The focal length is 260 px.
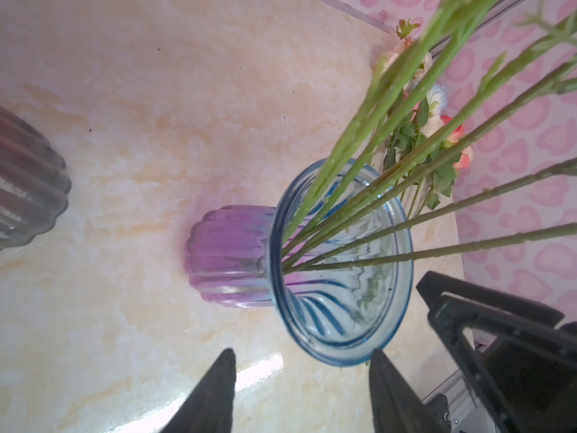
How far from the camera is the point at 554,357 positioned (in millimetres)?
102

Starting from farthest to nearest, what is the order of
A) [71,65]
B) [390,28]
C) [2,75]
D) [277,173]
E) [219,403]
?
[390,28] > [277,173] > [71,65] > [2,75] > [219,403]

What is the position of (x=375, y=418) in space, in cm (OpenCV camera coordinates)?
(3.0, 6.4, 8.6)

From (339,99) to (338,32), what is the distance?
12.4 centimetres

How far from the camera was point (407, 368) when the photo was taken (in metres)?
0.467

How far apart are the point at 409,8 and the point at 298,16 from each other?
0.289 m

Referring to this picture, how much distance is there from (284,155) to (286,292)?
0.289 meters

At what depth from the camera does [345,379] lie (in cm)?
39.4

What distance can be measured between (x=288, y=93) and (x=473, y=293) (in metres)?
0.345

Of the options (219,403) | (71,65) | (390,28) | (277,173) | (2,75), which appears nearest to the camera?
(219,403)

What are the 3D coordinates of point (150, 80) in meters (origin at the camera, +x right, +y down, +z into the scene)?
(-0.155, -0.144, 0.300)

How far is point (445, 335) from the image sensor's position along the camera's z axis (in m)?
0.121

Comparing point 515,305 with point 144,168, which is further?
point 144,168

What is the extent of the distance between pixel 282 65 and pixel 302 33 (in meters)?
0.079

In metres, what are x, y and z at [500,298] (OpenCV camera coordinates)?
(0.132, 0.047, 0.154)

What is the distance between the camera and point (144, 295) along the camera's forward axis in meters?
0.275

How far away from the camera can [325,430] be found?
1.203 feet

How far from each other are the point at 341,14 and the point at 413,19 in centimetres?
21.1

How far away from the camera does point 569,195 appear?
0.487 meters

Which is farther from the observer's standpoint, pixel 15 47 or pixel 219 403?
pixel 15 47

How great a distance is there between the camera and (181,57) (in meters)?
0.321

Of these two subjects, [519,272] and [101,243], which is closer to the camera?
[101,243]

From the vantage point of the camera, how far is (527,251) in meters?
0.548
